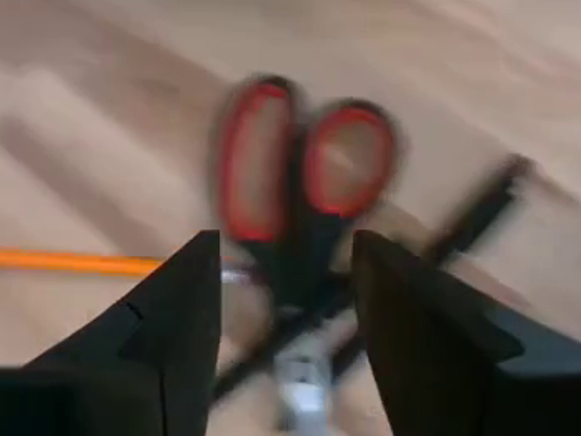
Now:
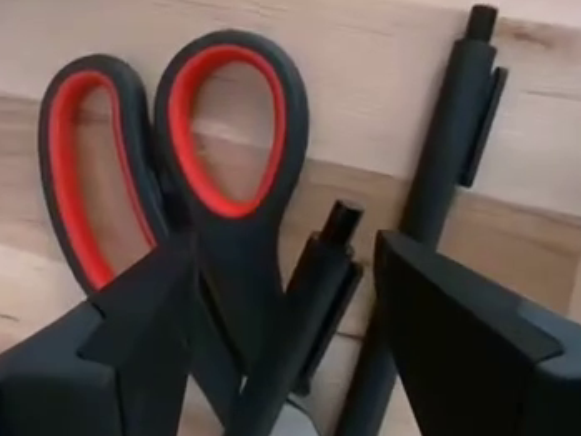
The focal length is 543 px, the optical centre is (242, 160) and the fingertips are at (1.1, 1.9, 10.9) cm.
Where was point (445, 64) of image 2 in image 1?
[491, 180]
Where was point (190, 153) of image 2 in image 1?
[314, 163]
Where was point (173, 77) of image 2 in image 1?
[326, 115]
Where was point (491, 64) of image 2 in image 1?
[507, 188]
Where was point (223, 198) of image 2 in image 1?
[321, 199]
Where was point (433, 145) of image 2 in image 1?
[462, 225]
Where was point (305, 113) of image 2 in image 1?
[394, 170]
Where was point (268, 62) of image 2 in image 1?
[388, 131]
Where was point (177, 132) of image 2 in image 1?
[312, 147]
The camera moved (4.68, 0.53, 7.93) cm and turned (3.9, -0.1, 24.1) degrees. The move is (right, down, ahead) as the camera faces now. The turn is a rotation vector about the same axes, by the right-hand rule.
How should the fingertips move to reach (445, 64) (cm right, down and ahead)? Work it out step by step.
Match in image 1: (491, 180)
Lens distortion: small
With the camera's turn undone = (491, 180) rotated by (-3.9, 0.1, -24.1) degrees = (486, 112)
Shift in y = 112 - 64 = 48 px
Pixels from centre = 112 - 160 = -48 px
Depth = (focal length * move down - pixels from centre * move ahead) / shift = (543 * 0.53 - (-48) * 7.93) / 48 = (287.79 - (-380.64)) / 48 = 668.43 / 48 = 13.9 cm
Right of the camera = (x - centre x) * depth / focal length = (445 - 242) * 13.9 / 543 = 5.2 cm
Down from the camera = (y - centre y) * depth / focal length = (64 - 160) * 13.9 / 543 = -2.5 cm
From the fingertips = (right, down, depth) - fingertips = (5.2, -2.5, 13.9) - (1.1, 1.9, 10.9) = (4.1, -4.4, 3.0) cm
Would closing now pinch that exact spot? no
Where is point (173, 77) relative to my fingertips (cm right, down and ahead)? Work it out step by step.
Match in image 1: (326, 115)
Lens distortion: small
With the camera's turn undone = (326, 115) rotated by (-3.9, 0.1, -24.1) degrees = (309, 121)
Shift in x = 309 - 173 = 136 px
Pixels from centre = 309 - 242 = 67 px
Depth = (focal length * move right - pixels from centre * move ahead) / shift = (543 * 4.68 - 67 * 7.93) / 136 = (2541.24 - 531.31) / 136 = 2009.93 / 136 = 14.8 cm
Right of the camera = (x - centre x) * depth / focal length = (173 - 242) * 14.8 / 543 = -1.9 cm
Down from the camera = (y - centre y) * depth / focal length = (77 - 160) * 14.8 / 543 = -2.3 cm
From the fingertips = (right, down, depth) - fingertips = (-1.9, -2.3, 14.8) - (1.1, 1.9, 10.9) = (-3.0, -4.2, 3.9) cm
Would closing now pinch that exact spot? no
